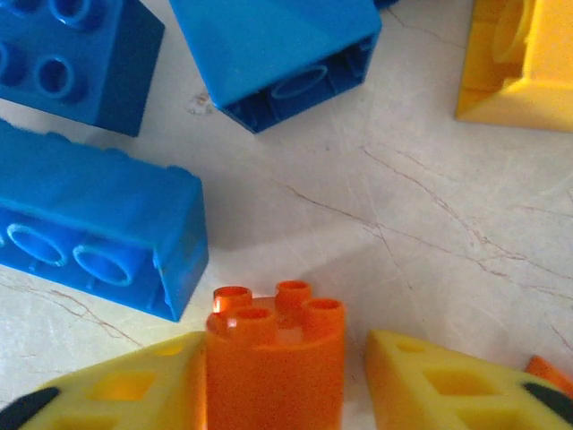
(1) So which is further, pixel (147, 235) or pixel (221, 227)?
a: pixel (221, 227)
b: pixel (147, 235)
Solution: a
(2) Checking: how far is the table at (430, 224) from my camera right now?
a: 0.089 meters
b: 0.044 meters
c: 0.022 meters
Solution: a
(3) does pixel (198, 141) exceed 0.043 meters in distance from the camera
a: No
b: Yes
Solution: b
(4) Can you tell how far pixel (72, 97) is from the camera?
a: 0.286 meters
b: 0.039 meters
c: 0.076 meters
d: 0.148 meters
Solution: c
